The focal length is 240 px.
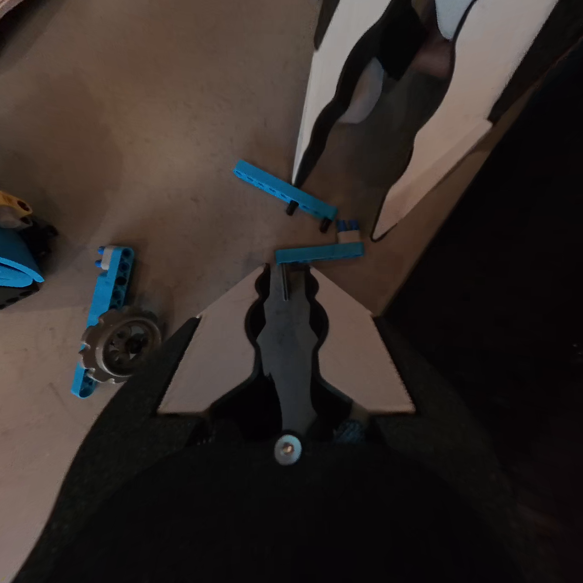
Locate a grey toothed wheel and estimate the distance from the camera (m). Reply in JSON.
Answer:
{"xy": [121, 345], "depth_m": 0.125}

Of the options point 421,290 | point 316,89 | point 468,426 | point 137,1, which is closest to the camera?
point 468,426

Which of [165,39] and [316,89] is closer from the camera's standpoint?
[316,89]

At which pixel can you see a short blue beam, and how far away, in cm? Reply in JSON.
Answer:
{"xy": [318, 252], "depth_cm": 15.0}

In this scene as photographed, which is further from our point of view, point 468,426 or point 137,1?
point 137,1

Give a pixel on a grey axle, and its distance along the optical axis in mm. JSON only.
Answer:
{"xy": [284, 282], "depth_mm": 152}

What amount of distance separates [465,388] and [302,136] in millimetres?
166

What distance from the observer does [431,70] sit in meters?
0.144

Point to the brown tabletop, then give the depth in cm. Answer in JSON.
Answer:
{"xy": [158, 126], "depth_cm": 16.0}

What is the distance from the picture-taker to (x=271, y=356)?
0.497 feet

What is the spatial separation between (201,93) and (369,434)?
0.213m

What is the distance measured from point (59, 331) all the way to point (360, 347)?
17.4 cm

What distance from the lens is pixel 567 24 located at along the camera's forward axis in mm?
77

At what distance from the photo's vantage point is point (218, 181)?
15.9 centimetres

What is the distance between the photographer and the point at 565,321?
0.457 feet

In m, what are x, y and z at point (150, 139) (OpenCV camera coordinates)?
(-0.092, -0.099, 0.159)

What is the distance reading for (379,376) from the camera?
0.072 meters

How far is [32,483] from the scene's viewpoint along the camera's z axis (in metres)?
0.138

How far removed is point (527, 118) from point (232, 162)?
19.8 cm

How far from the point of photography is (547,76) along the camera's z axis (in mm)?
171

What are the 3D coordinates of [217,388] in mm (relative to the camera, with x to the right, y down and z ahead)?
(-20, 27, 68)

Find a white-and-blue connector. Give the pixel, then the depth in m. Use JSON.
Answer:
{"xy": [347, 232], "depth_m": 0.153}
